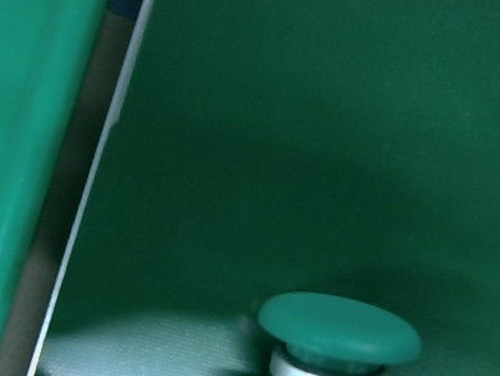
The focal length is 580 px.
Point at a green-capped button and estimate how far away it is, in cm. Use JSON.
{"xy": [336, 334], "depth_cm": 14.0}
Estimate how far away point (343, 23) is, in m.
0.146
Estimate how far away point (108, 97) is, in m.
0.204
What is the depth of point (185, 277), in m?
0.151
